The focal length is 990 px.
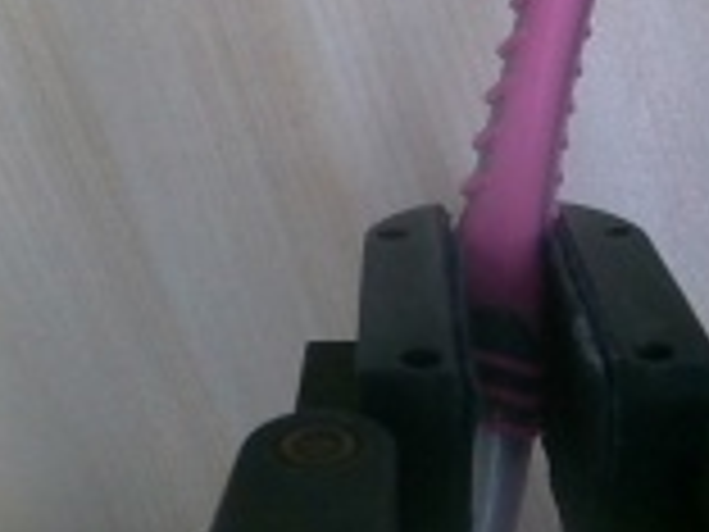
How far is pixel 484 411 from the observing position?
97 mm

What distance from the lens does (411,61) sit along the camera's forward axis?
0.139m

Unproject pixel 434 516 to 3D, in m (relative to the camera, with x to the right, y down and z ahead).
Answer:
(0.006, 0.020, 0.079)

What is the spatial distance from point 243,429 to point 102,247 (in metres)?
0.034

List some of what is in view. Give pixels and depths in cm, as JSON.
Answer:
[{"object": "pink-and-grey toothbrush", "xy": [538, 97], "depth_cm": 9.0}]

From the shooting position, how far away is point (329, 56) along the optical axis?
5.50 inches

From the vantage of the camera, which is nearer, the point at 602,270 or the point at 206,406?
the point at 602,270

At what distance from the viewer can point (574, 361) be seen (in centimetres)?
8.2

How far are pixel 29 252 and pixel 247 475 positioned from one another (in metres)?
0.088

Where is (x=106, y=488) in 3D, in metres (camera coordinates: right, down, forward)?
(-0.037, 0.033, 0.151)

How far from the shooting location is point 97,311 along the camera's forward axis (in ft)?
0.482

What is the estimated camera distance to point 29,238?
14.6cm

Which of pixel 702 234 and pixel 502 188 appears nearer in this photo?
pixel 502 188

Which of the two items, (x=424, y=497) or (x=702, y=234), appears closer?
(x=424, y=497)

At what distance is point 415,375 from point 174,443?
0.270 ft

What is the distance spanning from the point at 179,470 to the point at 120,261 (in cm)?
3.3

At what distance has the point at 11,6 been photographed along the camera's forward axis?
140 millimetres

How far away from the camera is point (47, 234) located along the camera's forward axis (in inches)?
5.72
